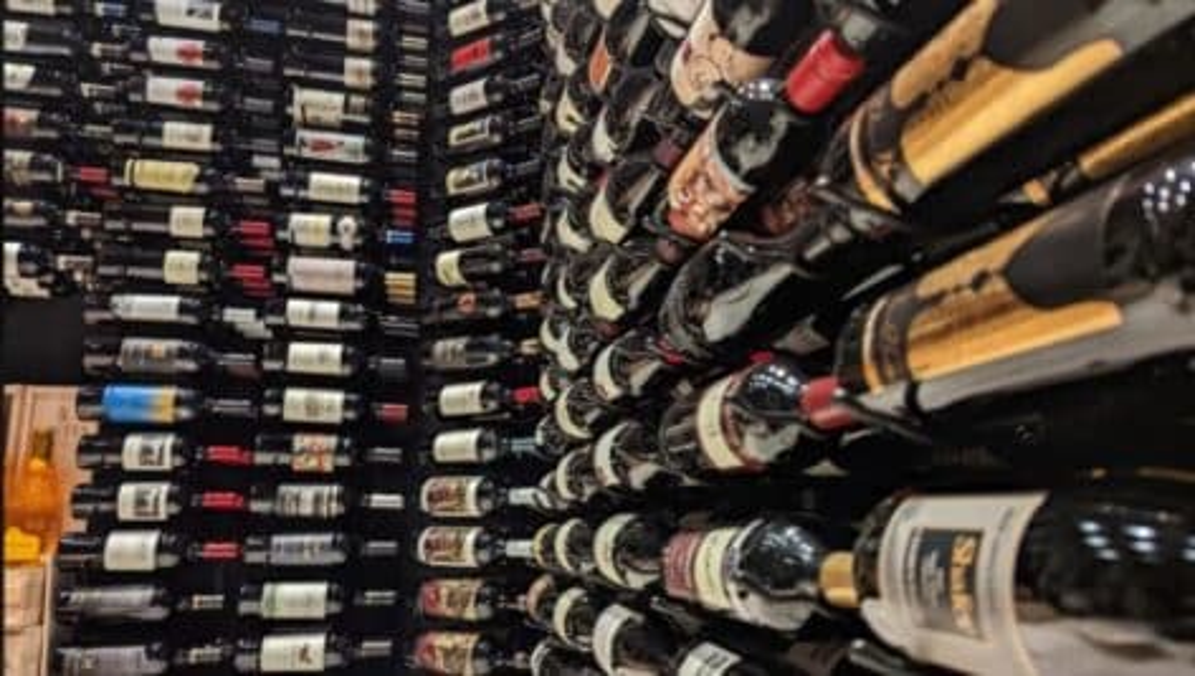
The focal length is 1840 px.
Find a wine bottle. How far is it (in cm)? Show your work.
Position in the image: (137, 550)
Edge pixels: (59, 550), (239, 550)
Size in the image = 239 - 59 = 180 px
True size: about 29.0 cm
Depth = focal length * true size / size in the image = 1840 * 29.0 / 180 = 296.4 cm
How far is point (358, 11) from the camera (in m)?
3.312
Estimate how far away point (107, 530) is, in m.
3.003
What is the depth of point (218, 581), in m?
3.066
